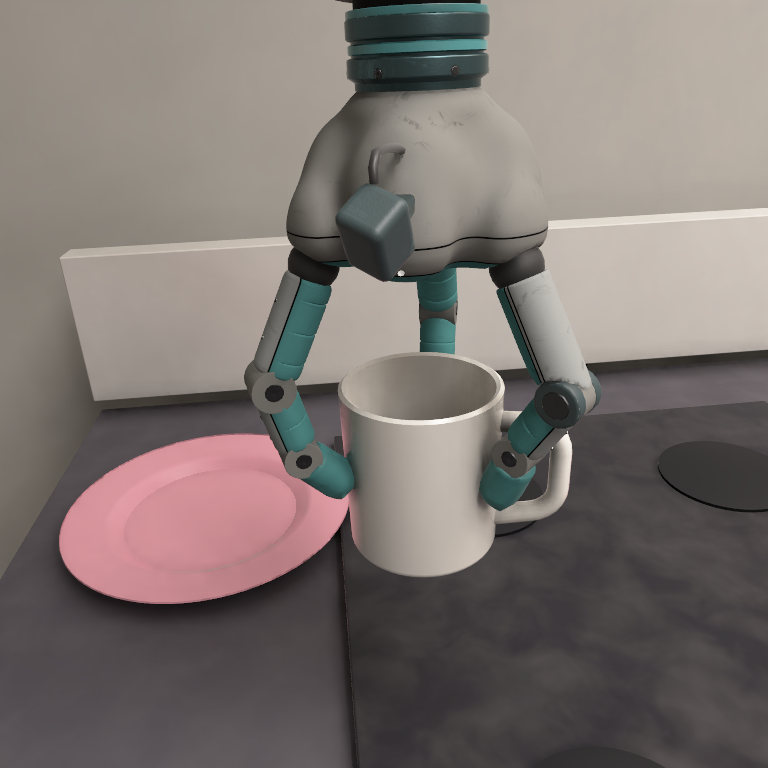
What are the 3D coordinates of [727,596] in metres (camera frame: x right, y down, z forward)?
(0.256, 0.159, 0.506)

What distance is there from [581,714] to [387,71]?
381 mm

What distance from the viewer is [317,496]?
2.097 ft

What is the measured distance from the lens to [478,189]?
27.1 centimetres

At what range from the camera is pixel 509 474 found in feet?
1.054

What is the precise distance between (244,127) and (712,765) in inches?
30.98

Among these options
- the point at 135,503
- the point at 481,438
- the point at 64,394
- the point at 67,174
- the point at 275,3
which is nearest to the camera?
the point at 481,438

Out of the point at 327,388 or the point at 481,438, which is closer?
the point at 481,438

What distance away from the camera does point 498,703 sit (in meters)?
0.429

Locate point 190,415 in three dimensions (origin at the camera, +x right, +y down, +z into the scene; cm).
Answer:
(-23.8, 3.9, 83.4)

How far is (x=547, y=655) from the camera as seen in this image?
46.3cm

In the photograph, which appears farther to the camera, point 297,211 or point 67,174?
point 67,174

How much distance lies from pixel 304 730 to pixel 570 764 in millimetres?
163

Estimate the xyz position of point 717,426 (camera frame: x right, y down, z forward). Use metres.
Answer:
(0.362, 0.046, 0.736)

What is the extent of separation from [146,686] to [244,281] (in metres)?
0.458

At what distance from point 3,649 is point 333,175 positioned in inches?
17.43

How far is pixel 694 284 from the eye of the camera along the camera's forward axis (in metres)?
0.847

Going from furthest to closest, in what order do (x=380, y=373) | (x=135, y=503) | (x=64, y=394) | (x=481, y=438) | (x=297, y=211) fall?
1. (x=64, y=394)
2. (x=135, y=503)
3. (x=380, y=373)
4. (x=481, y=438)
5. (x=297, y=211)

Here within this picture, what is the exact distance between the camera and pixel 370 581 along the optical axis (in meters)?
0.535

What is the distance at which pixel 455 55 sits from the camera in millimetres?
262

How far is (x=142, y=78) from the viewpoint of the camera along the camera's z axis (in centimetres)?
80.4

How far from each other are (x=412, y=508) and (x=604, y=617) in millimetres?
240

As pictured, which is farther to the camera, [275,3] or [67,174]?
[67,174]
